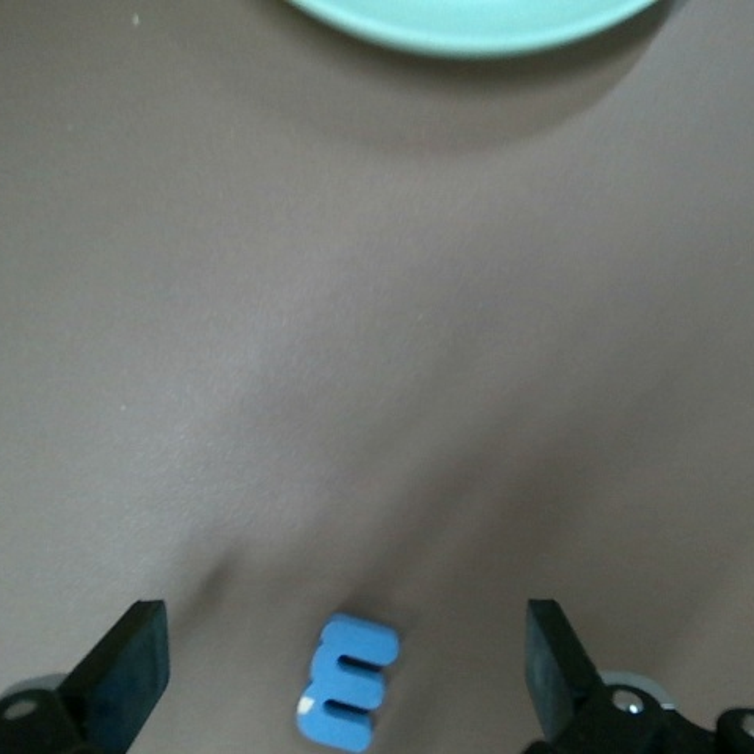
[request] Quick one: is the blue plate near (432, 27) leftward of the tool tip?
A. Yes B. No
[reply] B. No
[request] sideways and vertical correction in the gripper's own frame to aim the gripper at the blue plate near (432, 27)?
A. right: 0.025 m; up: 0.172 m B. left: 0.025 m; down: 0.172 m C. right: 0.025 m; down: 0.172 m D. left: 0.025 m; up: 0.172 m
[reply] A. right: 0.025 m; up: 0.172 m
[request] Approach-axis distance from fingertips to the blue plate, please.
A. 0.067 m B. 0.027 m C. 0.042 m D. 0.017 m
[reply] C. 0.042 m
